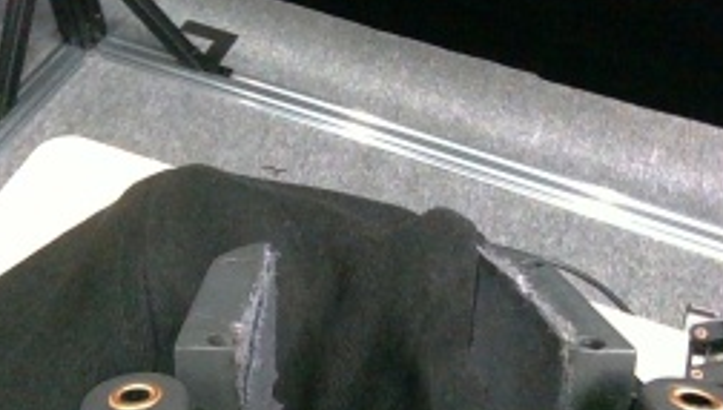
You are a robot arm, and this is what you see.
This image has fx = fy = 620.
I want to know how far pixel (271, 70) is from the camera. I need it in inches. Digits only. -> 60.7
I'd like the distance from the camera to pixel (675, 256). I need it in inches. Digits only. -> 52.4
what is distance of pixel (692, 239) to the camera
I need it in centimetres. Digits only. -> 136.7
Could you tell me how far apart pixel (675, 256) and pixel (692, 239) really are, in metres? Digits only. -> 0.071
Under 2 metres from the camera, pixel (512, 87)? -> yep
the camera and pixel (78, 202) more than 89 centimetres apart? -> nope
